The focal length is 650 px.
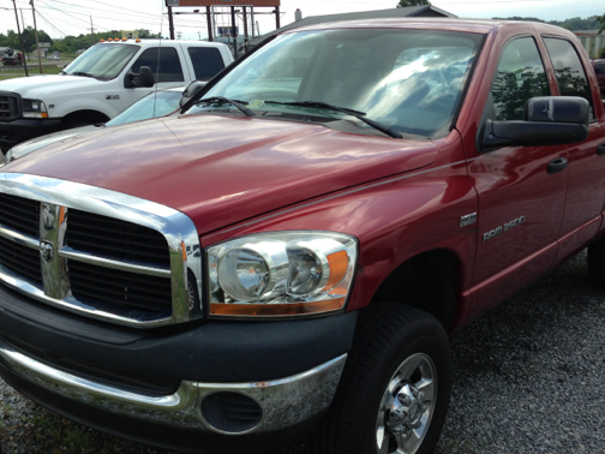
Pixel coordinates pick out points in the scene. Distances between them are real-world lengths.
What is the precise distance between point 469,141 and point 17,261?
1.88 m

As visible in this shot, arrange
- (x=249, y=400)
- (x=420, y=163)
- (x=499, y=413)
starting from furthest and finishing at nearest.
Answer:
1. (x=499, y=413)
2. (x=420, y=163)
3. (x=249, y=400)

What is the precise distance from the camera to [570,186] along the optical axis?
3524 millimetres

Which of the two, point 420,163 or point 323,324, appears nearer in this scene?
point 323,324

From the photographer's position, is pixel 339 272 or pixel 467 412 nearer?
pixel 339 272

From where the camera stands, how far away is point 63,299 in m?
2.20

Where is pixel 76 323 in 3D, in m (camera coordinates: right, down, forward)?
(-0.74, 0.32, 2.15)

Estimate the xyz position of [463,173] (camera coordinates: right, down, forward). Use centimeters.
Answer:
(68, -23, 272)

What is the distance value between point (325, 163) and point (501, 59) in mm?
1317

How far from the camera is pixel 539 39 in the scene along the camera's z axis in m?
3.59

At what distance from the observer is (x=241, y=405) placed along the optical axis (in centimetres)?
199

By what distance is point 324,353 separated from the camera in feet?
6.55

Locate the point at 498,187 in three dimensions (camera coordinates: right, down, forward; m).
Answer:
(0.88, -0.17, 2.87)

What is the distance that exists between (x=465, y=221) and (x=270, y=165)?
2.85 ft

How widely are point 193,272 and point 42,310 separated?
67 cm

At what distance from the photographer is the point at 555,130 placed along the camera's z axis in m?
2.78

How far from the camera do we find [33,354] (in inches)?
88.8

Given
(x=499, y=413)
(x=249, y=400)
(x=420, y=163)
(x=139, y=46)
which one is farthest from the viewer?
(x=139, y=46)

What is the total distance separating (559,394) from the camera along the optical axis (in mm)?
3320

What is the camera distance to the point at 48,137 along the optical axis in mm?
6716

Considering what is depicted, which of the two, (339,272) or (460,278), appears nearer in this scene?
(339,272)

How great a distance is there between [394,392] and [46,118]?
8.59 metres

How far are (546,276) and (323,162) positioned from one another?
349 centimetres
